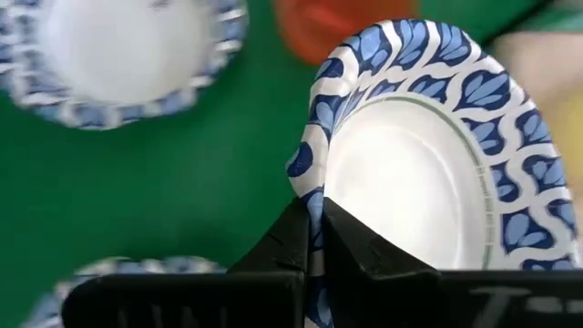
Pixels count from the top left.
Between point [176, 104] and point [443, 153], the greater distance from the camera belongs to point [176, 104].
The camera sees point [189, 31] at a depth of 25 centimetres.
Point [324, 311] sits 9 centimetres from the camera.
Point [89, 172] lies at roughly 23 centimetres from the camera.
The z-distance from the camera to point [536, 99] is 27 centimetres.
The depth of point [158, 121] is 25 centimetres.
